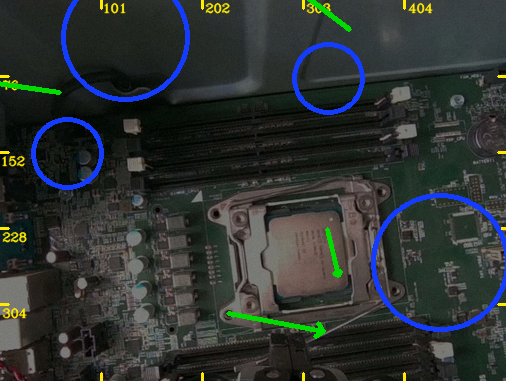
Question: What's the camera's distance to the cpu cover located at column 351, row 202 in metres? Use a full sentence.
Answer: The camera is separated from the cpu cover located at column 351, row 202 by 0.190 m.

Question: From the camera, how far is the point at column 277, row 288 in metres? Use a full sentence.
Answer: From where the picture was taken, the point at column 277, row 288 is about 0.187 m away.

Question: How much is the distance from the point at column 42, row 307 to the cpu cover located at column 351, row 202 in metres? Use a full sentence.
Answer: The straight-line distance between the point at column 42, row 307 and the cpu cover located at column 351, row 202 is 0.173 m.

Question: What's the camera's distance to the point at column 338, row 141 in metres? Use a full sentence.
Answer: The camera's distance to the point at column 338, row 141 comes out to 0.198 m.

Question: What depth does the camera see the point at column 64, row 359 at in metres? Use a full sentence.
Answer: The point at column 64, row 359 appears at a camera distance of 0.190 m.

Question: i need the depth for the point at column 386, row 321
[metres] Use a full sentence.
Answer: In this image, the depth of the point at column 386, row 321 is roughly 0.190 m.

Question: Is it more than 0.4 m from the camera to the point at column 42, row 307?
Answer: no

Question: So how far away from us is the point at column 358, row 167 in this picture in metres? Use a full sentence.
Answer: The picture puts the point at column 358, row 167 at a depth of 0.199 m.

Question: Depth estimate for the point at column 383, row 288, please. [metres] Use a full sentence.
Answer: The camera's distance to the point at column 383, row 288 comes out to 0.187 m.

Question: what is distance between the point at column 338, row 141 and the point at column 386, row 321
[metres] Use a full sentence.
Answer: The 3D distance between the point at column 338, row 141 and the point at column 386, row 321 comes to 0.103 m.

